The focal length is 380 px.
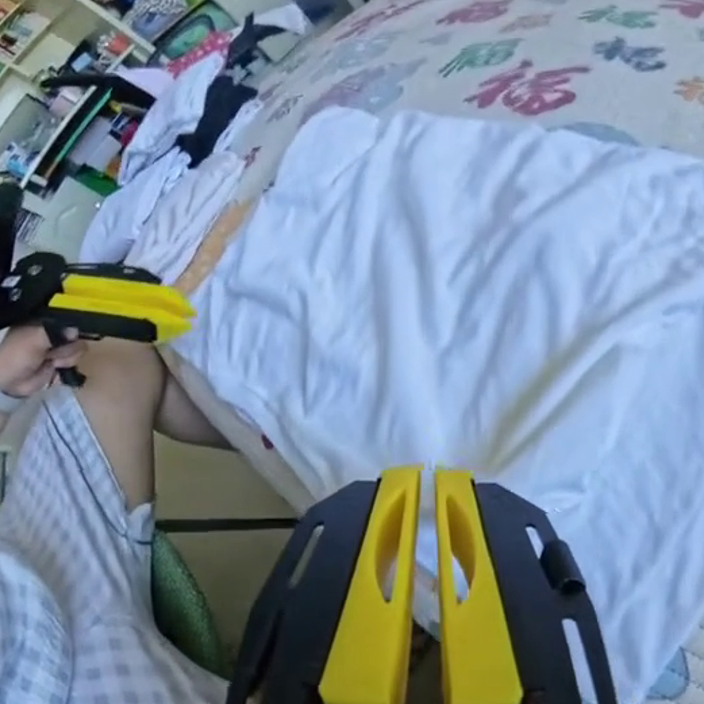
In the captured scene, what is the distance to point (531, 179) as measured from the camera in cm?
27.6

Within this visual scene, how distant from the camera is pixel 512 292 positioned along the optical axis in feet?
0.779

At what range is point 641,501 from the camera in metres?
0.143

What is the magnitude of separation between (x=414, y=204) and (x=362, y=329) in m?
0.123

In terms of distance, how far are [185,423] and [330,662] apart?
0.592 metres

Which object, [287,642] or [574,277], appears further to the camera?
[574,277]

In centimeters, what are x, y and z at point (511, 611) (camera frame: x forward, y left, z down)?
(5.7, -3.0, 4.9)

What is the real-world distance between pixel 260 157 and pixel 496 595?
65.6cm

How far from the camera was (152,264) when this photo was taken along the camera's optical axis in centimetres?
53.2

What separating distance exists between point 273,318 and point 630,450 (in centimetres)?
30.8

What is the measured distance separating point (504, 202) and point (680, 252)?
0.131 metres

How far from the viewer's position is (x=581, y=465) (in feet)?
0.551

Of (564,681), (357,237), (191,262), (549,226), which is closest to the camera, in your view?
(564,681)

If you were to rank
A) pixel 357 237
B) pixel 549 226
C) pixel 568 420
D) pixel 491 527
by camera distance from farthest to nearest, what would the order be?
pixel 357 237 > pixel 549 226 > pixel 568 420 > pixel 491 527

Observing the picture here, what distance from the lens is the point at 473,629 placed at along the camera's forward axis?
0.181ft

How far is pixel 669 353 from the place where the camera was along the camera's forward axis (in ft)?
0.552

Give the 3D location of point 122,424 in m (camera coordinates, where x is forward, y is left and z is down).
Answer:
(0.456, 0.301, 0.072)

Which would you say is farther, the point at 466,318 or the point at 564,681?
the point at 466,318

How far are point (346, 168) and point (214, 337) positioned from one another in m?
0.229

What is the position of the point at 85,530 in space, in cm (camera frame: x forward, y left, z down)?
(31.8, 28.3, 15.2)

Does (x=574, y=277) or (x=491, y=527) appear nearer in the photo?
(x=491, y=527)

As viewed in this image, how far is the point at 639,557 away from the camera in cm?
13.0

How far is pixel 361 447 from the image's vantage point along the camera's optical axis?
253 millimetres
